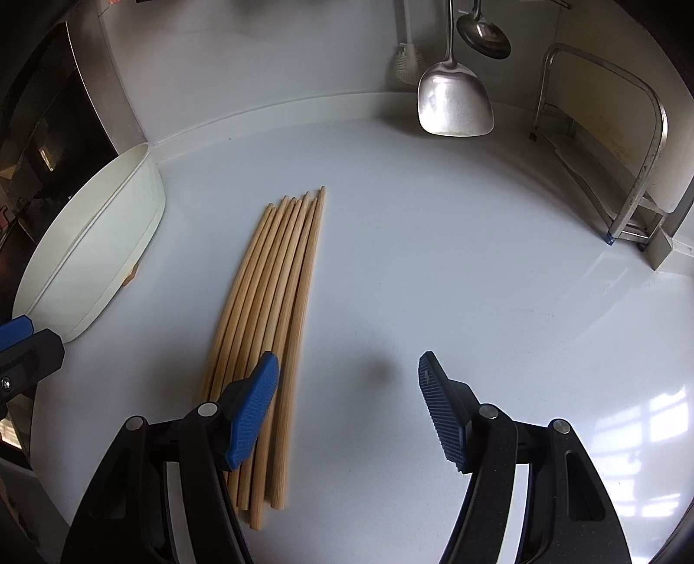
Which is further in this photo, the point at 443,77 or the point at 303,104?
the point at 303,104

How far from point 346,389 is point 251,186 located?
0.737ft

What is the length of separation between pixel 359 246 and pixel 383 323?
61 millimetres

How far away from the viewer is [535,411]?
109 millimetres

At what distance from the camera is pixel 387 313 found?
15.4 cm

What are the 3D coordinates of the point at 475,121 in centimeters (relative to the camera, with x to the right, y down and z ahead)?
(14.6, -20.1, 23.4)

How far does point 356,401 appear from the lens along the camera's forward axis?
0.128 meters

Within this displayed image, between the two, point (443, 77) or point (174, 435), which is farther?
point (443, 77)

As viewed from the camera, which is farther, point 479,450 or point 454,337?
point 454,337

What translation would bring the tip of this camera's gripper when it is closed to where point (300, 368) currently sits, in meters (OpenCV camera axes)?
(-0.028, 0.004, 0.012)

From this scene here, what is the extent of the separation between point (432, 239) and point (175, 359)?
200 mm

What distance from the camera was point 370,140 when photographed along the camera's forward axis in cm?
27.7

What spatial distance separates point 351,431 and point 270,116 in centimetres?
41.2

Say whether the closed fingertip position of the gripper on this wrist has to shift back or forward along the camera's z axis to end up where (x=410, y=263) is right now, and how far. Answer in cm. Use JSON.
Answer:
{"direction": "forward", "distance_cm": 4.2}

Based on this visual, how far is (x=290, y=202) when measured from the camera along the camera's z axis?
0.218 meters

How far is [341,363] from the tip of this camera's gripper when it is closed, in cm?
1.2

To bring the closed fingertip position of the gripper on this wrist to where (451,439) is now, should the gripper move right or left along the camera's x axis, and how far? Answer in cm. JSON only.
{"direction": "right", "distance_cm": 3.2}

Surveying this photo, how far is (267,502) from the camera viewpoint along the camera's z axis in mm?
101

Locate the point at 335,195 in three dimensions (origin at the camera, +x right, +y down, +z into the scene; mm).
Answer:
(-12, -86, 220)

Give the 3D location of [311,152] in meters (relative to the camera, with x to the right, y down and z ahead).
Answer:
(-0.044, -0.164, 0.274)

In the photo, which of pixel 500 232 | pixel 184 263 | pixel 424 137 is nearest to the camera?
pixel 500 232

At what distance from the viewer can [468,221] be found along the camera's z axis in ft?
0.614

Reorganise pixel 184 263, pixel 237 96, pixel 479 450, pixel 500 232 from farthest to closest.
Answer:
pixel 237 96
pixel 184 263
pixel 500 232
pixel 479 450

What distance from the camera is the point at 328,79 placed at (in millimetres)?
281

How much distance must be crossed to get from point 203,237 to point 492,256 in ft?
0.798

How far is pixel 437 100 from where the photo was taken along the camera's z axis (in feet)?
0.740

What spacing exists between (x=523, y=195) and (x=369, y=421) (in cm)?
23.5
